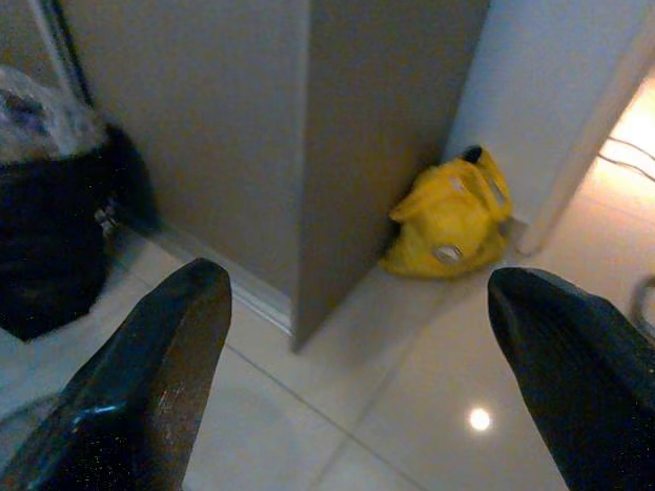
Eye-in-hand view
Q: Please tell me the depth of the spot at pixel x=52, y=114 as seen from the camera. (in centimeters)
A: 79.7 centimeters, roughly.
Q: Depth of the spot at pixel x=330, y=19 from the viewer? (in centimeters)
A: About 48.4 centimeters.
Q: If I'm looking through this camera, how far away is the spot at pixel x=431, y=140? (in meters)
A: Looks like 0.953 meters.
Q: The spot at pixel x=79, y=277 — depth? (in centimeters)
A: 88.5 centimeters.
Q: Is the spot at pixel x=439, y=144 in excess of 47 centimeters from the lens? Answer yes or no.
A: yes
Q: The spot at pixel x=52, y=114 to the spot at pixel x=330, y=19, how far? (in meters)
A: About 0.605 meters, straight-line.
